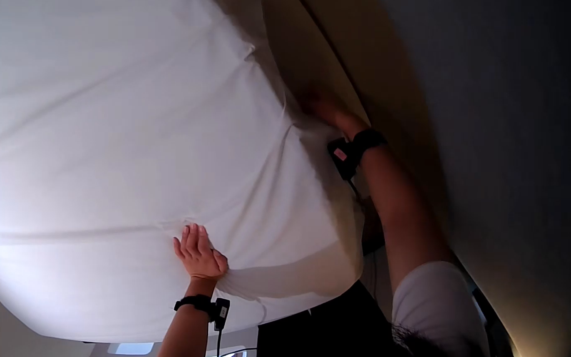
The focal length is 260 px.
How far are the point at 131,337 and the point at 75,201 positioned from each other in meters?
0.635

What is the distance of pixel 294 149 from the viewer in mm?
379

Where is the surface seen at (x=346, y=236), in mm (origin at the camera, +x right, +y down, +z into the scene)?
(119, 111, 476)

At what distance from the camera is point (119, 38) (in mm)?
269

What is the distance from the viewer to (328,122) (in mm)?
490

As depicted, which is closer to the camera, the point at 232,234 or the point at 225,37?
the point at 225,37

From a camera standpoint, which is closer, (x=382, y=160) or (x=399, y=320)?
(x=399, y=320)

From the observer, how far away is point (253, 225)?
0.434 metres

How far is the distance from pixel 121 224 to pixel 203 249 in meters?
0.174

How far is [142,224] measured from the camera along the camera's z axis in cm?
42.6

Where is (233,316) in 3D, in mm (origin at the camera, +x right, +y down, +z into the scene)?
(-117, 359, 579)

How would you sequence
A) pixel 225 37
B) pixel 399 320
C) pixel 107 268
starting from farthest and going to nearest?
pixel 107 268 > pixel 225 37 > pixel 399 320

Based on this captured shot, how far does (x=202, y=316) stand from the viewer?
1.344 feet

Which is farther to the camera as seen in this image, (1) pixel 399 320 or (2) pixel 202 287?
(2) pixel 202 287

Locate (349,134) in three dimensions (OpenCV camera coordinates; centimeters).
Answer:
(11.9, -7.8, 45.5)

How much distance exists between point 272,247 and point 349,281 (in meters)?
0.202

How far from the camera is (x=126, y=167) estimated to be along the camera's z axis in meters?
0.362

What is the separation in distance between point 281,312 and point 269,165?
0.385 m

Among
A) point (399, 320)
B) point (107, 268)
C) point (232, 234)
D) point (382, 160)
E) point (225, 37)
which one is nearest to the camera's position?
point (399, 320)

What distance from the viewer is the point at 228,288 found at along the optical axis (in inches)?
20.68

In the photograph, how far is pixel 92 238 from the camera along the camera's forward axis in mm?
441

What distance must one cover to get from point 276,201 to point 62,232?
51.7 centimetres

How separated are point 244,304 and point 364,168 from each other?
423mm
